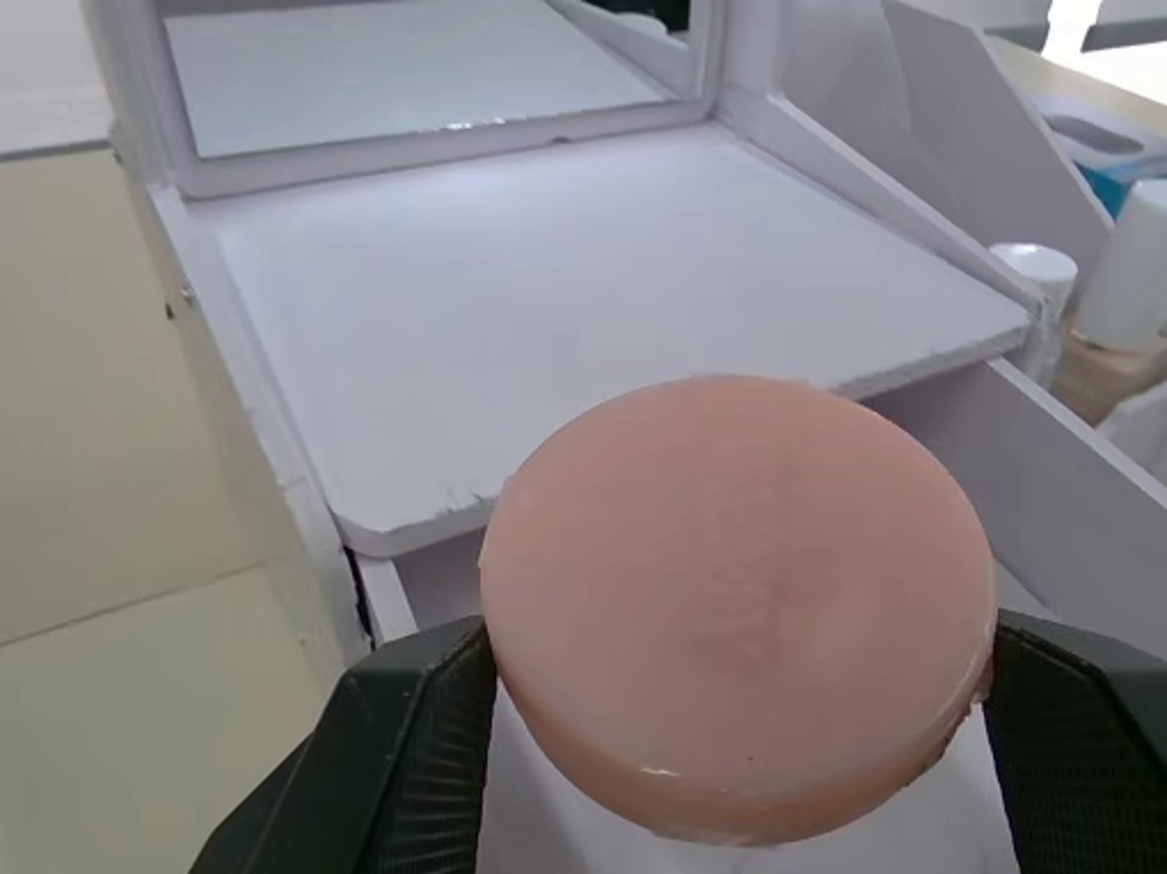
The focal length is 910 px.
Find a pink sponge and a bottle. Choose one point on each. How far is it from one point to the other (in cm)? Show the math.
Pink sponge: at (737, 577), depth ≈ 9.4 cm
Bottle: at (1115, 344), depth ≈ 26.9 cm
Offset in the image plane ≈ 14.5 cm
Depth offset = 26.9 - 9.4 = 17.5 cm
Distance = sqrt(offset in the image plane^2 + depth offset^2) = sqrt(14.5^2 + 17.5^2) = 22.7 cm
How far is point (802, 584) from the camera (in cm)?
9.4
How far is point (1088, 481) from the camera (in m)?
0.176
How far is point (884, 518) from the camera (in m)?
0.099
